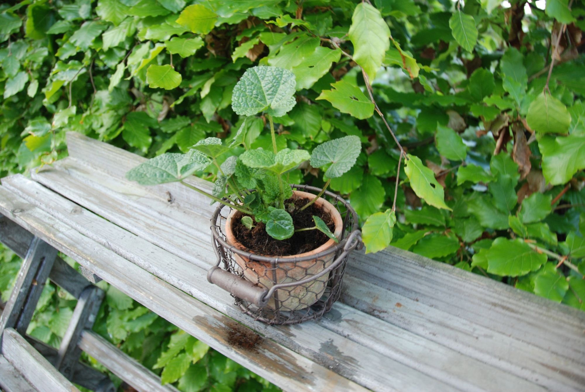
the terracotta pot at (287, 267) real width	0.13m.
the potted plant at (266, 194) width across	0.24m.
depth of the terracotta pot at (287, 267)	0.54m.
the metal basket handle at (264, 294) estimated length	0.16m.
